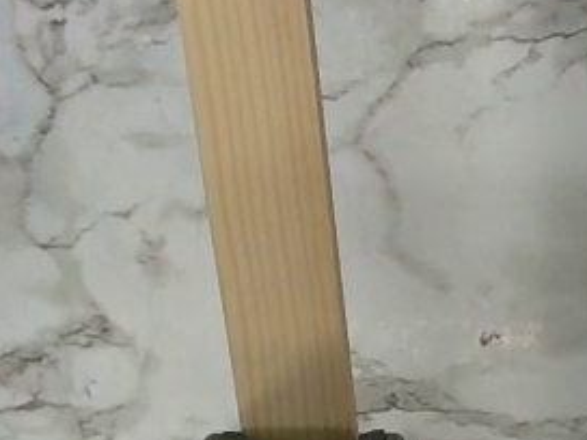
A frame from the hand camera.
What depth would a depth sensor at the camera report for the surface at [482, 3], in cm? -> 25.2 cm
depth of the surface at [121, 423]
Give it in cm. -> 34.4 cm
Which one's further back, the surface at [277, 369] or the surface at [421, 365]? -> the surface at [421, 365]
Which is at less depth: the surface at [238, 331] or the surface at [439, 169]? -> the surface at [238, 331]
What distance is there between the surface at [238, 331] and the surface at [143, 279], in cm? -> 19.5 cm
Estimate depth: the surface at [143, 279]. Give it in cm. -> 32.6 cm
